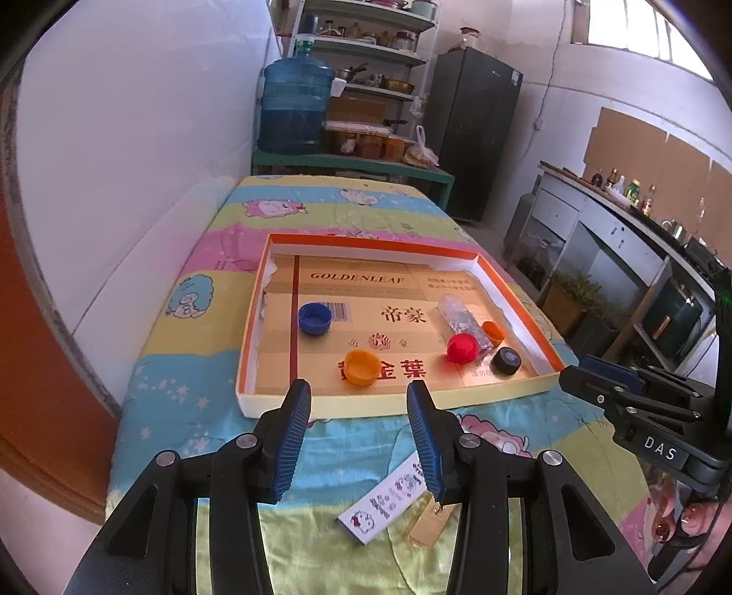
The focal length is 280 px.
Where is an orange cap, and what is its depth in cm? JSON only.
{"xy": [362, 366], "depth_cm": 23.0}
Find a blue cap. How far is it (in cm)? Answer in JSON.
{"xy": [314, 316], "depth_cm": 26.2}
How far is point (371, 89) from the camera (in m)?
1.552
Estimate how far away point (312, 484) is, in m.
0.156
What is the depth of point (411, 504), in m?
0.151
